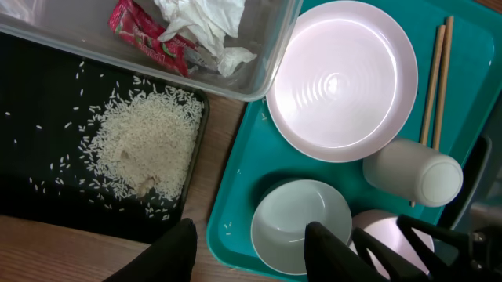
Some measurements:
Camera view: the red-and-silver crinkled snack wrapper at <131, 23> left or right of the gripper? left
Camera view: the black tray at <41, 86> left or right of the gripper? left
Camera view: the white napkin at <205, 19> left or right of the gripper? left
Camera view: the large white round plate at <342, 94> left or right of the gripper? right
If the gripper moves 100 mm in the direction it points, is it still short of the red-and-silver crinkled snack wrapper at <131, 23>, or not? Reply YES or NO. YES
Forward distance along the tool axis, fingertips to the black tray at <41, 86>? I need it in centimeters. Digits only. 20.9
